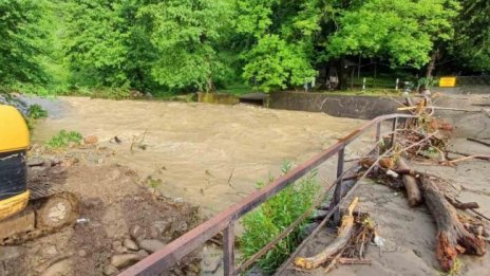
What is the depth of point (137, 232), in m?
6.713
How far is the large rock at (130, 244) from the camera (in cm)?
640.2
